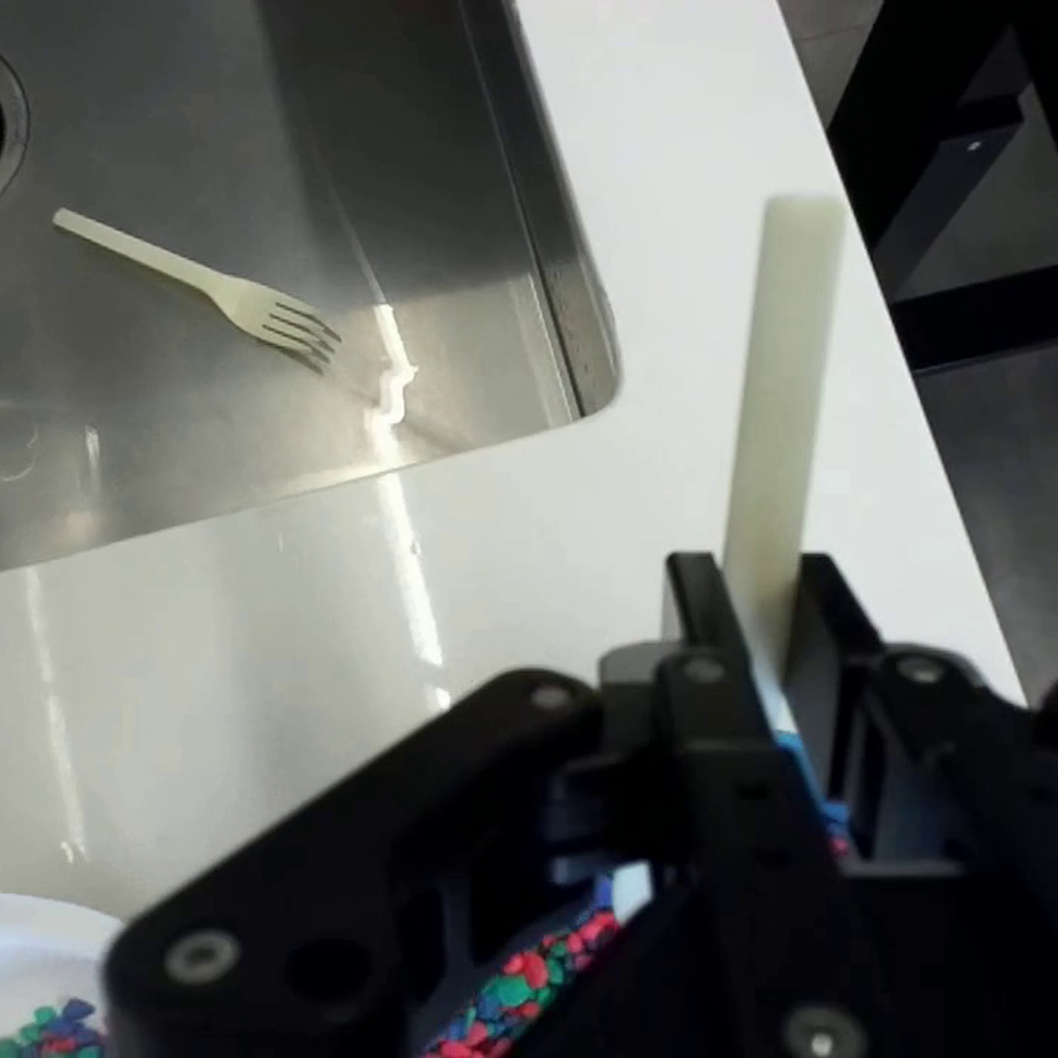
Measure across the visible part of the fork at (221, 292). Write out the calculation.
True span ≈ 15.3 cm
Edges: (56, 214), (336, 347)
Span in pixels = sqrt((336 - 56)^2 + (347 - 214)^2) = 310 px
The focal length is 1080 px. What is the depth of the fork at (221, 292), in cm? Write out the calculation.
Distance from the camera = focal length * true span / span in pixels = 1080 * 15.3 / 310 = 53.3 cm
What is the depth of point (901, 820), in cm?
11.5
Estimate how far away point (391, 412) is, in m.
0.50
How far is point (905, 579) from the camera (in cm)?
32.0
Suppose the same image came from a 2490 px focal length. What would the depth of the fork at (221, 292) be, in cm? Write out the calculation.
Distance from the camera = focal length * true span / span in pixels = 2490 * 15.3 / 310 = 122.9 cm
